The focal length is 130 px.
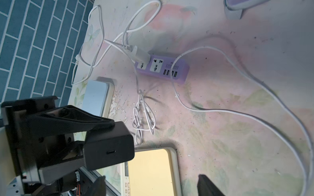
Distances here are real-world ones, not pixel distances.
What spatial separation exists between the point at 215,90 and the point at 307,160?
0.173 meters

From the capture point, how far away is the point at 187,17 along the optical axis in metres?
0.385

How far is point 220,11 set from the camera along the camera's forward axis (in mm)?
342

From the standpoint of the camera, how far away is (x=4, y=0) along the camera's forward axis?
1.545 ft

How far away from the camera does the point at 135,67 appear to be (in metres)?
0.407

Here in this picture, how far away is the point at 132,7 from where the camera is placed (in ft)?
1.699

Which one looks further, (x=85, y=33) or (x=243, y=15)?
(x=85, y=33)

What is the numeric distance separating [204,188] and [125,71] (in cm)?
43.7

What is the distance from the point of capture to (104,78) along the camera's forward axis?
0.526 meters

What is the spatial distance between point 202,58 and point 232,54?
0.208 feet

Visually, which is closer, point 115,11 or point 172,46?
point 172,46

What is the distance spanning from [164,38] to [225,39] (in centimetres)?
16.3

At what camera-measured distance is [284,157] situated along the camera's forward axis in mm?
234

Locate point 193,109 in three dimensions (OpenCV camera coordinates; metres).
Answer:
(0.081, 0.025, 0.312)

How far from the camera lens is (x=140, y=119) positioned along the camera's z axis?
1.309 feet

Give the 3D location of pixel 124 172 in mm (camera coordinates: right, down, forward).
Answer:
(-92, 197, 368)

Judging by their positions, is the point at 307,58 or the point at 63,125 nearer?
the point at 63,125
